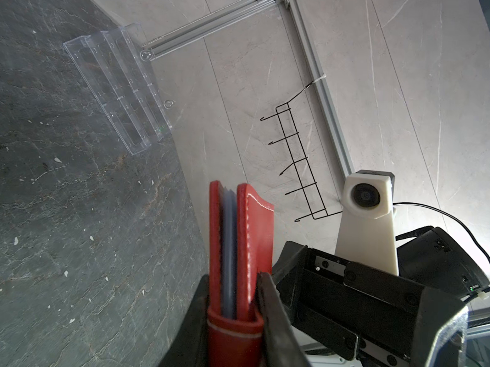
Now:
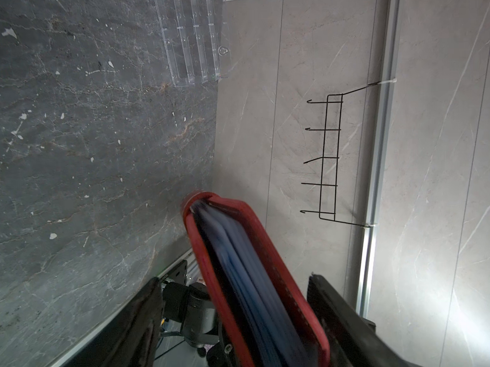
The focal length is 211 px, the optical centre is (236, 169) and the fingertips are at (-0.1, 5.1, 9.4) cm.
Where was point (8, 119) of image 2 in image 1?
out of view
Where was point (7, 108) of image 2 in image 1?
out of view
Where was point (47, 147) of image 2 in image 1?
[5, 287]
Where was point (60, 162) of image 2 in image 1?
[28, 297]
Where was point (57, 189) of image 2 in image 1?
[32, 333]
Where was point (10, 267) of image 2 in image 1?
out of view
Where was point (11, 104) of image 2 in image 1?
out of view
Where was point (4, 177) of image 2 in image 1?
out of view
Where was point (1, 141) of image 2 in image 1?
out of view
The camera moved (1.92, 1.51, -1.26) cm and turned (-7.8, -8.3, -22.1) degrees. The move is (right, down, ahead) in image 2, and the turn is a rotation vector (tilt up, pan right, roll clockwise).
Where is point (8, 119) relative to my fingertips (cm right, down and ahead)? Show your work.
Same point in image 1: out of view, so can't triangulate
Estimated depth ≈ 20.6 cm
Right of the camera ≈ -22.3 cm
Down from the camera ≈ -4.5 cm
From the fingertips = (right, down, depth) - fingertips = (-22.3, -4.5, 20.6) - (-0.1, 5.1, 9.4) = (-22.2, -9.6, 11.2) cm
Is that point where the fingertips would close? no
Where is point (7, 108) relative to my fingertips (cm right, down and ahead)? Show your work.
Same point in image 1: out of view, so can't triangulate
Estimated depth ≈ 20.4 cm
Right of the camera ≈ -22.2 cm
Down from the camera ≈ -5.5 cm
From the fingertips = (right, down, depth) - fingertips = (-22.2, -5.5, 20.4) - (-0.1, 5.1, 9.4) = (-22.1, -10.6, 11.0) cm
Is that point where the fingertips would close? no
